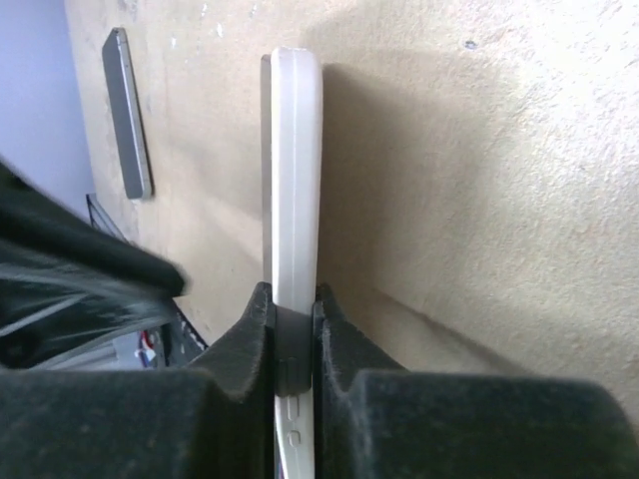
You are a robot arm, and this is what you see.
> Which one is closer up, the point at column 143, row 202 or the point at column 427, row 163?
point at column 427, row 163
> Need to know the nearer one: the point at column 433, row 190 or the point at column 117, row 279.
point at column 433, row 190
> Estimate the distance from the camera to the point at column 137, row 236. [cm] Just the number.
47.8
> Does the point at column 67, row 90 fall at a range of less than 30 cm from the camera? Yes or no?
no
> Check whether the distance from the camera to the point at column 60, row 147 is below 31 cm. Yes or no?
no
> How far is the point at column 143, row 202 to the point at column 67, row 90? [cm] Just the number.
31.9
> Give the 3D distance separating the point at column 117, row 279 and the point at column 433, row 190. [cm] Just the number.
11.9
